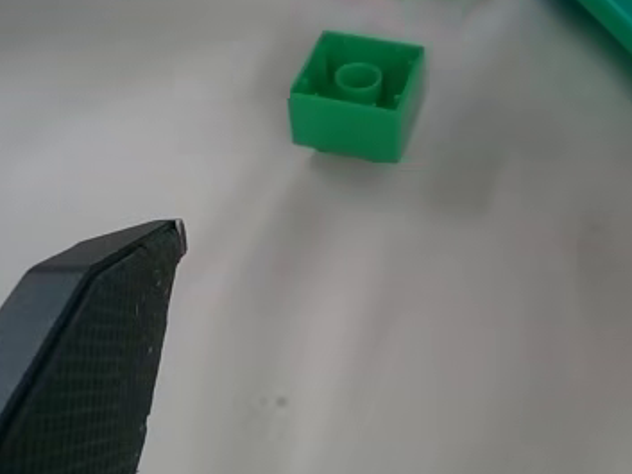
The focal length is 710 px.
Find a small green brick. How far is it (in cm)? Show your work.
Location: (358, 90)
Opposite edges: (345, 154), (367, 36)
Span in pixels = √((367 − 345)² + (154 − 36)²) = 120 px
Physical span ≈ 3.5 cm
Distance = focal length × physical span / span in pixels = 710 × 3.5 / 120 = 20.7 cm
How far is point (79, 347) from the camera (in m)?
0.067
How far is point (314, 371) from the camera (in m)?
0.169
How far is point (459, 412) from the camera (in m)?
0.162
